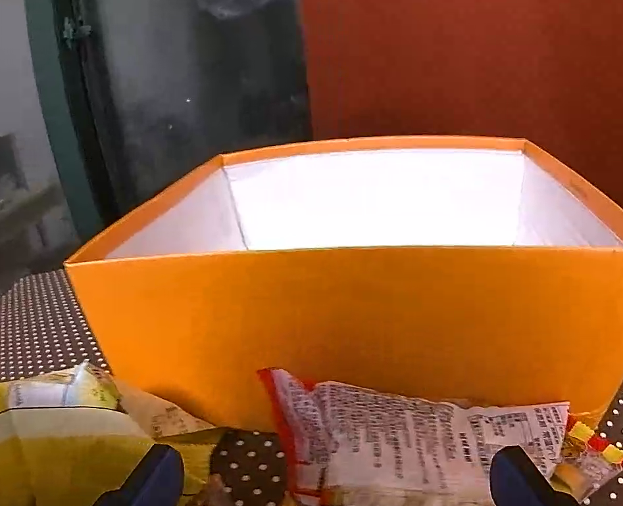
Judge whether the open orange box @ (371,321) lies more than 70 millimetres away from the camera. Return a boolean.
True

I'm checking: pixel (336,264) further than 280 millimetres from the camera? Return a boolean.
False

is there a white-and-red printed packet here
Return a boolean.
True

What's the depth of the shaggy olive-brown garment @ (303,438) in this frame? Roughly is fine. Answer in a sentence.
I don't see the shaggy olive-brown garment anywhere in the frame.

